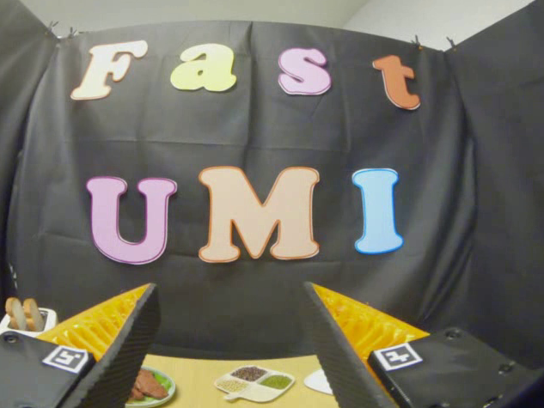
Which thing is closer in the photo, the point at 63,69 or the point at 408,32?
the point at 63,69

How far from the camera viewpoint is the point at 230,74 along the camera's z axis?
0.86m

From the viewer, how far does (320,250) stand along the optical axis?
810 mm

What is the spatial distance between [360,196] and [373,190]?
4.7 cm

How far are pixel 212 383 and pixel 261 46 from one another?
1.23m

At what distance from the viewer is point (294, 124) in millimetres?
859

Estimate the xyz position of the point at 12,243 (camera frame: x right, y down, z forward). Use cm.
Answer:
(-88.9, 18.9, 66.3)

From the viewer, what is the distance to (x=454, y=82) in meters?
0.90

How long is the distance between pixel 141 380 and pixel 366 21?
8.585ft

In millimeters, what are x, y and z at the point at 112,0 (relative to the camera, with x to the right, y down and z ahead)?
(-1175, -1796, 1337)

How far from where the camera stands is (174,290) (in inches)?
29.30

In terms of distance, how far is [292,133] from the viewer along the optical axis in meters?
0.85

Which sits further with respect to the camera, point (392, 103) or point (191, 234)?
point (392, 103)

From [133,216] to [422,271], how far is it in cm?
91.6

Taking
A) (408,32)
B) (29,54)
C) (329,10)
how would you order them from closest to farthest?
1. (29,54)
2. (408,32)
3. (329,10)

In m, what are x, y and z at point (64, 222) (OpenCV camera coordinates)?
(-0.648, 0.084, 0.718)

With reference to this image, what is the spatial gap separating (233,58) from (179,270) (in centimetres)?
83.3

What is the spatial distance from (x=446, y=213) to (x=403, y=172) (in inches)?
8.71

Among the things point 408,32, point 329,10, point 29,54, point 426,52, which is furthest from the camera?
point 329,10

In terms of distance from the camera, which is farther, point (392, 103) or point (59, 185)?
point (392, 103)

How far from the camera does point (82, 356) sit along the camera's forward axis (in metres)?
0.06

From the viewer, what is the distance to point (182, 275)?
754mm

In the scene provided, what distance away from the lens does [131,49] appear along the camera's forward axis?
2.738 feet
